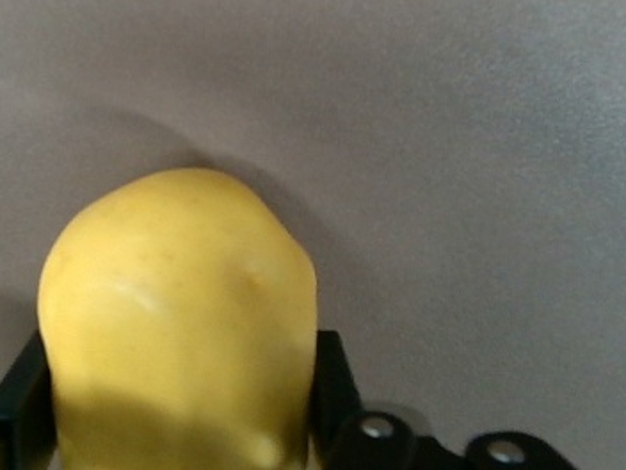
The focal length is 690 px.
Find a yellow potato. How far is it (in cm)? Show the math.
Location: (178, 287)
Endpoints: (50, 361), (313, 361)
Size in pixels = 313 - 50 = 263 px
Actual size: about 5.1 cm
Depth = focal length * actual size / size in pixels = 690 * 5.1 / 263 = 13.4 cm
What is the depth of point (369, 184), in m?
0.149
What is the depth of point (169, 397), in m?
0.124
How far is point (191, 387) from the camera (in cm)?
12.3
